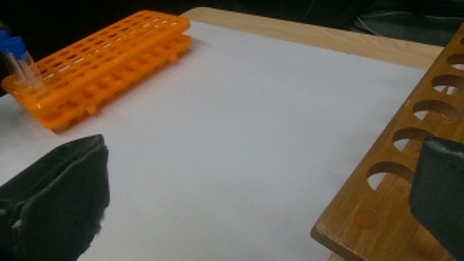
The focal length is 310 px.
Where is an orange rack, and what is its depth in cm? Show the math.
Location: (97, 67)
Edge pixels: (26, 108), (189, 22)
Apparent span = √((189 − 26)² + (108 − 22)²) = 184 px
True span ≈ 23.7 cm
Depth = focal length × true span ÷ apparent span = 310 × 23.7 ÷ 184 = 39.9 cm
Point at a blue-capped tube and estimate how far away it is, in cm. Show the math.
Location: (13, 43)
Edge pixels: (11, 38), (38, 89)
Apparent span = √((38 − 11)² + (89 − 38)²) = 58 px
True span ≈ 5.8 cm
Depth = focal length × true span ÷ apparent span = 310 × 5.8 ÷ 58 = 31.0 cm
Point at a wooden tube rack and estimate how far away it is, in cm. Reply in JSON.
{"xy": [386, 250], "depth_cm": 12.3}
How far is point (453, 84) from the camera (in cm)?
19.9
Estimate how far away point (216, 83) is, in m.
0.40
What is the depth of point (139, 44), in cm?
41.3
